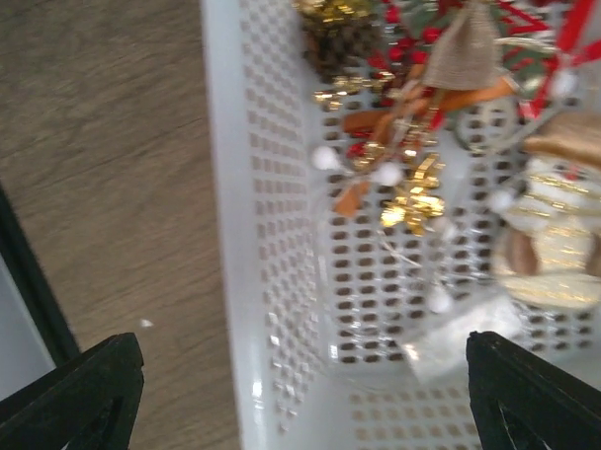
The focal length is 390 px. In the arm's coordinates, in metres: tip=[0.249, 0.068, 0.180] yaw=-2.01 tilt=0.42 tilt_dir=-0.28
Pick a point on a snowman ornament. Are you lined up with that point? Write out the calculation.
Snowman ornament: pixel (552, 255)
Spot straight below the gripper: (319, 265)
Offset right in the picture ≈ 0.148 m
Offset up in the picture ≈ 0.007 m
Picture right, in the arm's axes = (cos(yaw), sin(yaw)) = (cos(-2.01), sin(-2.01)) = (-0.425, -0.905)
Picture up, in the arm's axes = (-sin(yaw), cos(yaw)) = (0.905, -0.425)
Move = offset right × picture right + offset up × picture up = 0.148 × (-0.425, -0.905) + 0.007 × (0.905, -0.425) = (-0.057, -0.137) m
Goal = tip + move = (0.249, 0.068) + (-0.057, -0.137) = (0.192, -0.069) m
Distance to move = √((-0.057)² + (-0.137)²) = 0.148 m
Lined up (within 0.02 m)? 0.148 ≥ 0.02, so no
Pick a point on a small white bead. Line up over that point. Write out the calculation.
Small white bead: pixel (326, 159)
Spot straight below the gripper: (319, 265)
Offset right in the picture ≈ 0.005 m
Offset up in the picture ≈ 0.070 m
Picture right, in the arm's axes = (cos(yaw), sin(yaw)) = (cos(-2.01), sin(-2.01)) = (-0.425, -0.905)
Picture up, in the arm's axes = (-sin(yaw), cos(yaw)) = (0.905, -0.425)
Move = offset right × picture right + offset up × picture up = 0.005 × (-0.425, -0.905) + 0.070 × (0.905, -0.425) = (0.061, -0.034) m
Goal = tip + move = (0.249, 0.068) + (0.061, -0.034) = (0.310, 0.034) m
Distance to move = √(0.061² + (-0.034)²) = 0.070 m
Lined up to begin with (within 0.02 m)? 0.070 ≥ 0.02, so no
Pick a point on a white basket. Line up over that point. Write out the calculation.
White basket: pixel (298, 398)
Spot straight below the gripper: (319, 265)
Offset right in the picture ≈ -0.010 m
Offset up in the picture ≈ -0.062 m
Picture right, in the arm's axes = (cos(yaw), sin(yaw)) = (cos(-2.01), sin(-2.01)) = (-0.425, -0.905)
Picture up, in the arm's axes = (-sin(yaw), cos(yaw)) = (0.905, -0.425)
Move = offset right × picture right + offset up × picture up = -0.010 × (-0.425, -0.905) + (-0.062) × (0.905, -0.425) = (-0.052, 0.035) m
Goal = tip + move = (0.249, 0.068) + (-0.052, 0.035) = (0.197, 0.103) m
Distance to move = √((-0.052)² + 0.035²) = 0.063 m
Lined up to begin with (within 0.02 m)? 0.063 ≥ 0.02, so no
